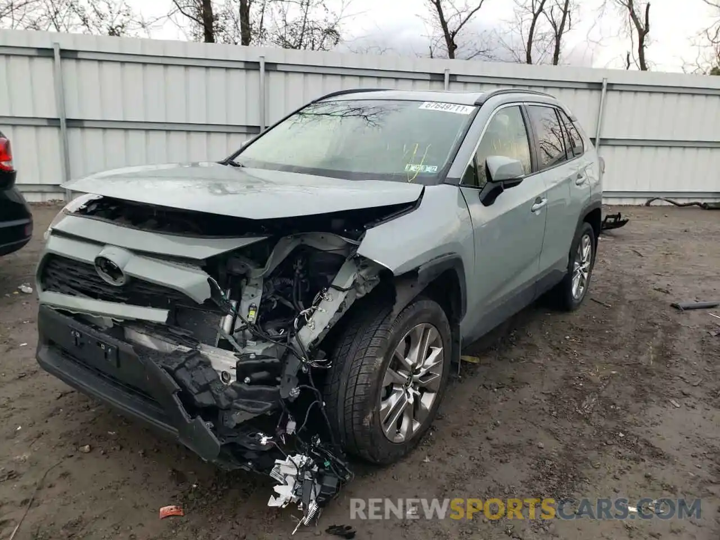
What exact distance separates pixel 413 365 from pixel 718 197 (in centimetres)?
1164

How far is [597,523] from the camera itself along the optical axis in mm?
2590

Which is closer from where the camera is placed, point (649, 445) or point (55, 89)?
point (649, 445)

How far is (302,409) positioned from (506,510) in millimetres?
1060

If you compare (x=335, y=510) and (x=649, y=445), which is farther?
(x=649, y=445)

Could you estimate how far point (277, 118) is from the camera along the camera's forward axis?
31.0 ft

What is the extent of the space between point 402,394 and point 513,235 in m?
1.34

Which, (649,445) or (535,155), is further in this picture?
(535,155)

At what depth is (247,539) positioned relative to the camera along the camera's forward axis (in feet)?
7.83

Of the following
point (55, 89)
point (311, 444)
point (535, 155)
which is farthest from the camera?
point (55, 89)

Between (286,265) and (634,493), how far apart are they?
2.03m

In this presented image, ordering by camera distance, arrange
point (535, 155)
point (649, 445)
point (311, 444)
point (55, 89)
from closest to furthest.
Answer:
point (311, 444)
point (649, 445)
point (535, 155)
point (55, 89)

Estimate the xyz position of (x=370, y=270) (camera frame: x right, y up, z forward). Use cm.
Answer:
(5, 0, 257)

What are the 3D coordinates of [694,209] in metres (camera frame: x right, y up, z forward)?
(6.87, 1.24, 11.70)

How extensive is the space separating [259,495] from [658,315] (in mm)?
4195

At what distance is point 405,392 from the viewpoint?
113 inches

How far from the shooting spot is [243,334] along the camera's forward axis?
2.46 metres

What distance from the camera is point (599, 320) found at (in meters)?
5.14

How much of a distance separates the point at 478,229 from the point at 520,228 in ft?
1.93

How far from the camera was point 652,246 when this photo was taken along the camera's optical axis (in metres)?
8.15

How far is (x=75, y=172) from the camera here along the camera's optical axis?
9.05 metres

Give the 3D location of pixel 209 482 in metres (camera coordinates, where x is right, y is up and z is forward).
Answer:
(-0.72, -1.02, 2.74)

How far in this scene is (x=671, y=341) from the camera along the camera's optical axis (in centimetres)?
470
